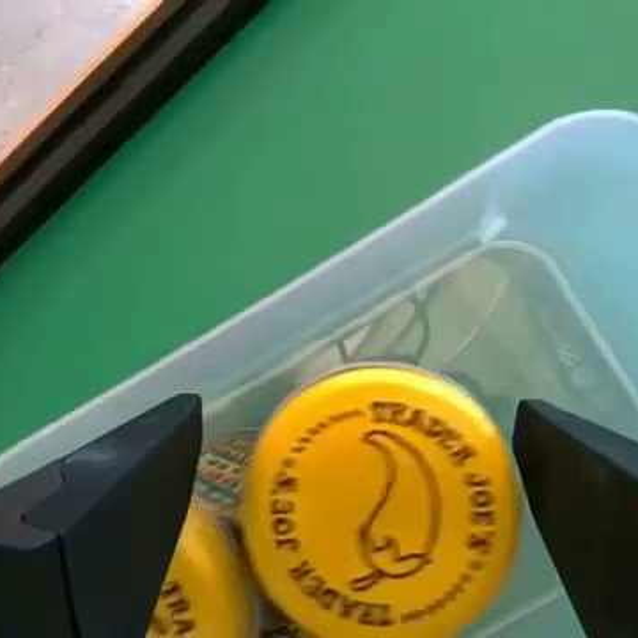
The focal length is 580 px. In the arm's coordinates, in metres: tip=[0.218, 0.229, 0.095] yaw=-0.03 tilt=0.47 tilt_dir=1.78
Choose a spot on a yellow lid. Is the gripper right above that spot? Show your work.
Yellow lid: at (381, 500)
Spot straight below the gripper: (359, 424)
Gap right in the picture: about 0.004 m
Gap up in the picture: about -0.011 m
Picture right, in the arm's axes = (cos(yaw), sin(yaw)) = (cos(-0.03), sin(-0.03)) = (1.000, -0.030)
Picture up, in the arm's axes = (-sin(yaw), cos(yaw)) = (0.030, 1.000)
Move = gap right * picture right + gap up * picture up = 0.004 * (1.000, -0.030) + (-0.011) * (0.030, 1.000) = (0.004, -0.011) m
Goal = tip + move = (0.218, 0.229) + (0.004, -0.011) = (0.222, 0.218) m
Distance to move = sqrt(0.004^2 + (-0.011)^2) = 0.012 m
Lined up (within 0.02 m)? 0.012 < 0.02, so yes
